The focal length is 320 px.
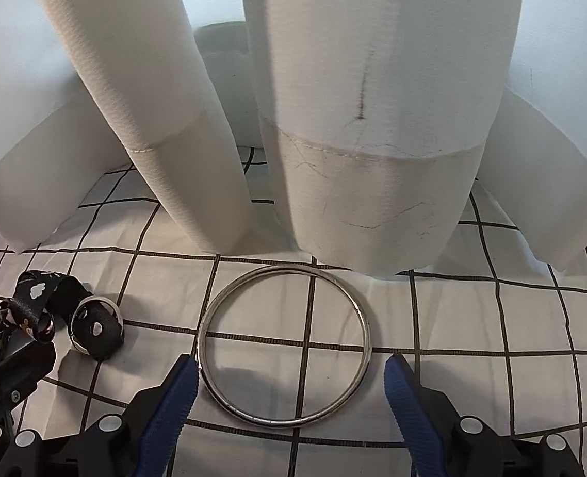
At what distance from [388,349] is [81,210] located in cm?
20.8

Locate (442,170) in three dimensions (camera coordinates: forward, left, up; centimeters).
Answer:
(9.3, -4.7, 2.3)

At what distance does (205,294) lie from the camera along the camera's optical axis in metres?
0.141

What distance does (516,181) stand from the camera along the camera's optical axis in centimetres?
14.7

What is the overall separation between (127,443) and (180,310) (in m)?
0.078

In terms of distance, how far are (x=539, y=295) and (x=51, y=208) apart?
0.985ft

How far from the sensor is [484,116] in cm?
8.3

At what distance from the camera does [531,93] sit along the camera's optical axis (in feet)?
0.381

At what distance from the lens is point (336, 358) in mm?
120

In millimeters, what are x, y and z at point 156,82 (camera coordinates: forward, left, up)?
(85, 42, 51)

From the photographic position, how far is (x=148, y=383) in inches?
4.50

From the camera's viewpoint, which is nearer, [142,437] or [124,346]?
[142,437]

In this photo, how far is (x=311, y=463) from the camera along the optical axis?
9.4 cm

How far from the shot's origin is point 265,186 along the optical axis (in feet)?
0.599

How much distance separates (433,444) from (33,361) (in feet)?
0.504

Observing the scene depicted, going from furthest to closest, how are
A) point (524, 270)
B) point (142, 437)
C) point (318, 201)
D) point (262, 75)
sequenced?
1. point (524, 270)
2. point (318, 201)
3. point (262, 75)
4. point (142, 437)

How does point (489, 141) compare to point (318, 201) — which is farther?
point (489, 141)

